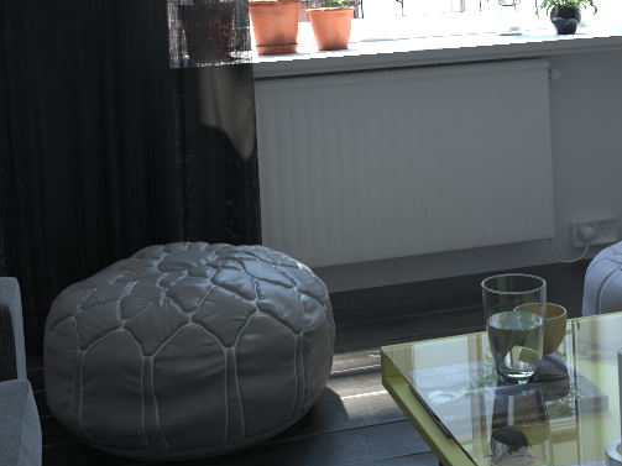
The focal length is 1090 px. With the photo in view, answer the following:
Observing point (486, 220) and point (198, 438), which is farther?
point (486, 220)

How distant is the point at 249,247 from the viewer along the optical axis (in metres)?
2.73

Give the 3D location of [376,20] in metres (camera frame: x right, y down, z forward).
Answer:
(0.23, -0.74, 3.79)

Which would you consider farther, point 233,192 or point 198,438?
point 233,192

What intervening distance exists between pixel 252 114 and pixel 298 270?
2.13 feet

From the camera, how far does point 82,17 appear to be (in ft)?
9.83

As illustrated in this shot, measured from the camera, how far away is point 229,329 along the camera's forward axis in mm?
2408

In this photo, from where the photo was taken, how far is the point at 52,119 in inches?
120

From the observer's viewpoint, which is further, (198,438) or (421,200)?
(421,200)

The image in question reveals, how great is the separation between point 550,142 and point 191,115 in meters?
1.20

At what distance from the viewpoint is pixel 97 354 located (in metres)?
2.42

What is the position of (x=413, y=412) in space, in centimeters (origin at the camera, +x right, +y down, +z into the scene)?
(16, 27, 175)

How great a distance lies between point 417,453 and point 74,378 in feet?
2.45

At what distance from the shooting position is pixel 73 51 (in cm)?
301

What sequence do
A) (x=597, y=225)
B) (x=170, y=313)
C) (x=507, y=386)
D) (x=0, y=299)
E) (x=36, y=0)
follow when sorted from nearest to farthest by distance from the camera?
(x=0, y=299), (x=170, y=313), (x=36, y=0), (x=597, y=225), (x=507, y=386)

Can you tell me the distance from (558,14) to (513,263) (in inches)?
33.6

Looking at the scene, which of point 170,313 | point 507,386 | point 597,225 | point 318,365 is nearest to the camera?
point 170,313

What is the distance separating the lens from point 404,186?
137 inches

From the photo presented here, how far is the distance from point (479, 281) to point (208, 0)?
1.28 meters

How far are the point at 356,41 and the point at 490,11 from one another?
0.52 m

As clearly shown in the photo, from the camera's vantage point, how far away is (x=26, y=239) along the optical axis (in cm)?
306

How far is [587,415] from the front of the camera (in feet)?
31.5

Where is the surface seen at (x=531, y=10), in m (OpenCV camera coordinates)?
(0.81, -0.80, 3.91)
